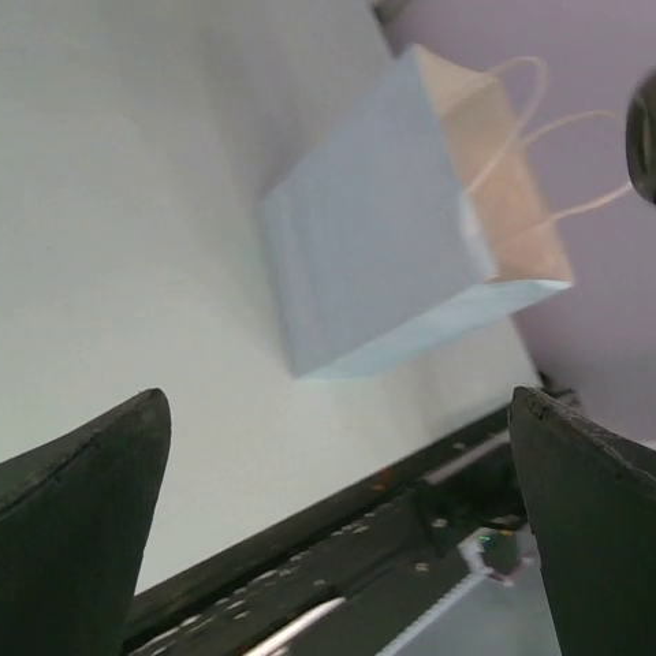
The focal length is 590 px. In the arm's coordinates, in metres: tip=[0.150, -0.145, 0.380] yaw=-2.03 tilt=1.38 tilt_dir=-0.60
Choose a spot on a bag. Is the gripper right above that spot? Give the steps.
Bag: pixel (412, 238)
Spot straight below the gripper: (35, 538)
Error right in the image ≈ 0.198 m
Error up in the image ≈ 0.227 m
Image right, in the arm's axes = (cos(yaw), sin(yaw)) = (cos(-2.03), sin(-2.03)) = (-0.443, -0.896)
Image up, in the arm's axes = (-sin(yaw), cos(yaw)) = (0.896, -0.443)
Move = error right · image right + error up · image up = 0.198 · (-0.443, -0.896) + 0.227 · (0.896, -0.443) = (0.116, -0.278) m
Target = tip + move = (0.150, -0.145) + (0.116, -0.278) = (0.266, -0.423) m
Length of the move = √(0.116² + (-0.278)²) = 0.301 m
Lined up (within 0.02 m)? 0.301 ≥ 0.02, so no
